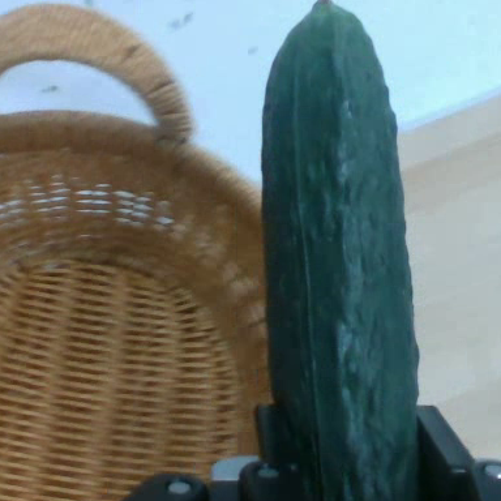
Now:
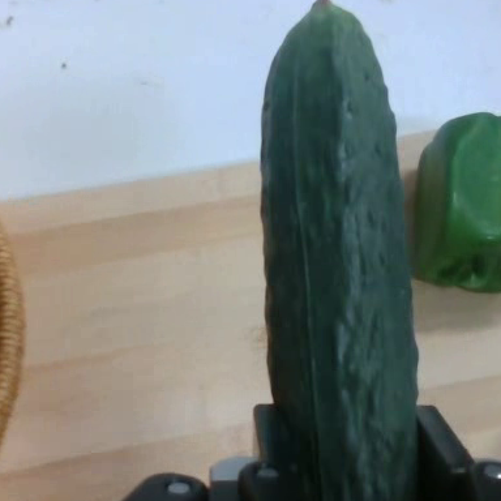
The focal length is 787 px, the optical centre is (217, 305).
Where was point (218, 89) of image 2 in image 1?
[410, 44]
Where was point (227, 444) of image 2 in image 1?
out of view
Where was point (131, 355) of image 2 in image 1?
hidden
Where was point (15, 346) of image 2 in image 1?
hidden
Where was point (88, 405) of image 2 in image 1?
hidden
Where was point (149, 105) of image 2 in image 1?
hidden
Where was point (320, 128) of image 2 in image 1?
moved
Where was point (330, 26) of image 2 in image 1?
moved
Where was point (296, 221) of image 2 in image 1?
moved
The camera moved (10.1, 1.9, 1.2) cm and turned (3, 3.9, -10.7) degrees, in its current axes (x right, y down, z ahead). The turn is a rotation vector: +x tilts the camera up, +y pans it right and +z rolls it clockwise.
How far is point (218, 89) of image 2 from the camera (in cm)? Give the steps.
In image 1: (410, 44)
Lens distortion: small
With the camera's turn undone = (410, 44) rotated by (-3, -3.9, 10.7) degrees = (392, 126)
Shift in x = 392 − 218 = 174 px
Pixels from centre = 392 − 217 = 175 px
Depth = (focal length × move right − pixels from centre × move ahead) ÷ shift = (787 × 10.1 − 175 × 1.2) ÷ 174 = (7948.7 − 210) ÷ 174 = 7738.7 ÷ 174 = 44.5 cm
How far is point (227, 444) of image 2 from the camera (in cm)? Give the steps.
In image 1: out of view, so can't triangulate
Depth by eye ≈ 38.0 cm
